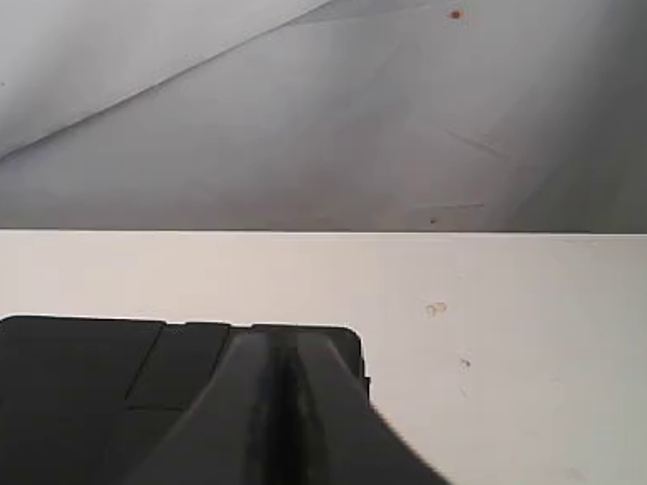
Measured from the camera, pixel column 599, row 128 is 969 millimeters away.
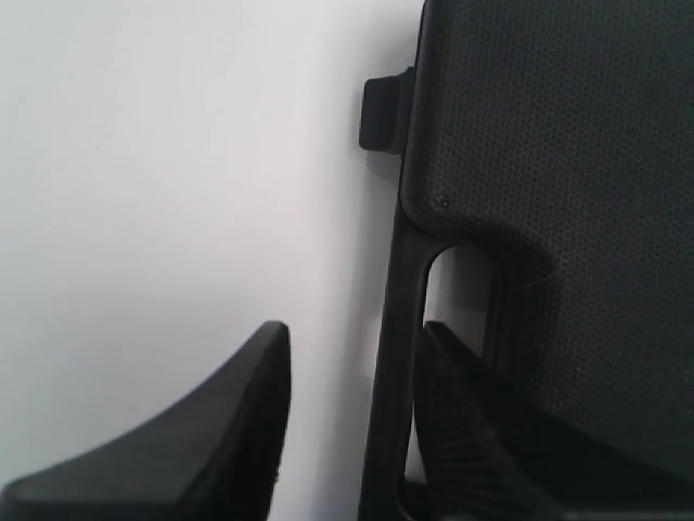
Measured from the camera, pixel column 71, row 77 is 229 millimeters away.
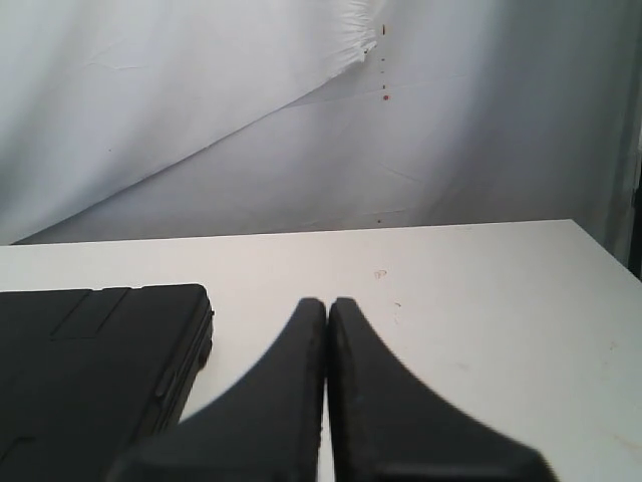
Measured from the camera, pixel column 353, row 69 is 901 millimeters away.
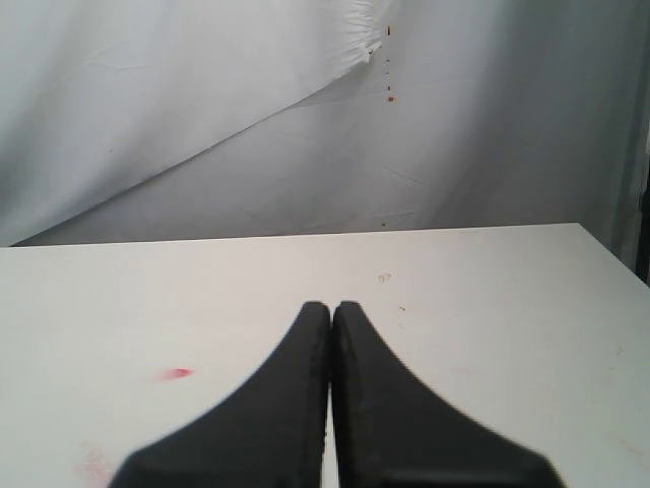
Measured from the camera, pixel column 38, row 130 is 928 millimeters away.
